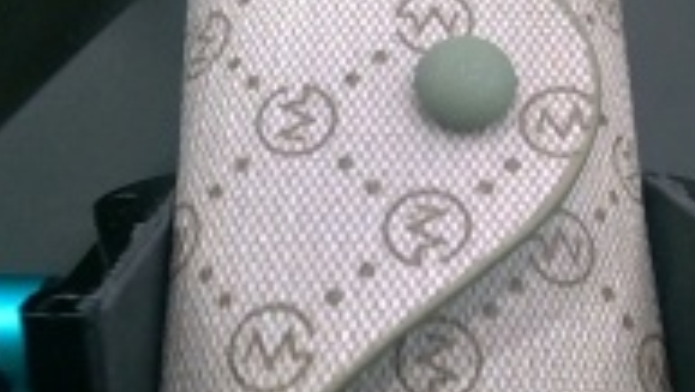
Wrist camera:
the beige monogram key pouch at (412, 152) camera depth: 2.9 inches
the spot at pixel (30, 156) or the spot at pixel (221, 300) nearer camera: the spot at pixel (221, 300)
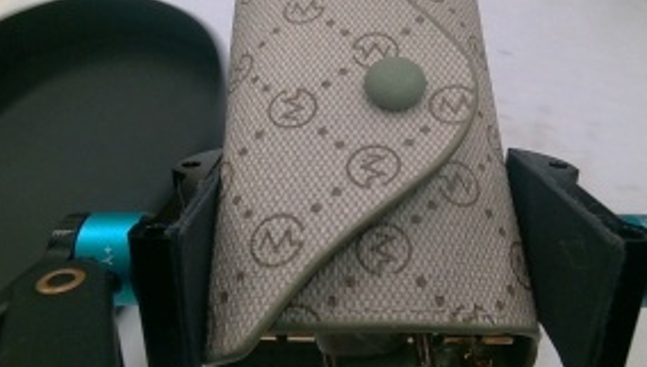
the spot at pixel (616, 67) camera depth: 10.2 inches
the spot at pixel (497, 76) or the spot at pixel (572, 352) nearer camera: the spot at pixel (572, 352)
